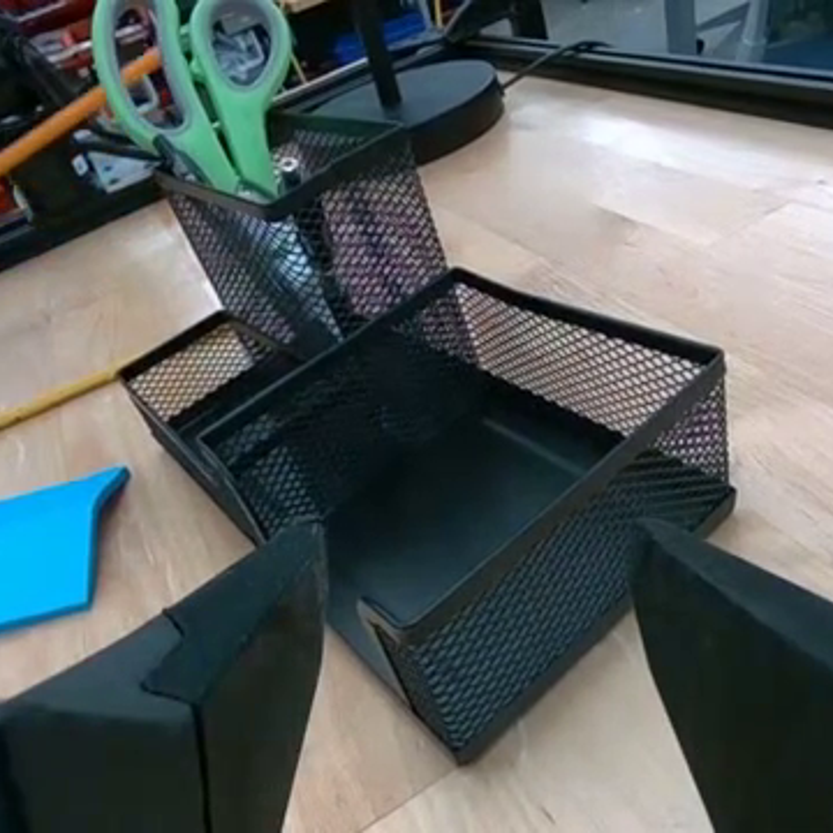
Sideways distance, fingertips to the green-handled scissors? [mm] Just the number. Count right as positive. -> -76
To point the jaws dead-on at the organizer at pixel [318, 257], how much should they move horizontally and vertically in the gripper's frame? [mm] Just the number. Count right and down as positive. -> -38, -22
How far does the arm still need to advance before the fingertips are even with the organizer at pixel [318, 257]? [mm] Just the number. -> 137
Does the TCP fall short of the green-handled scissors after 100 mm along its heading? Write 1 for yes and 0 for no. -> 1
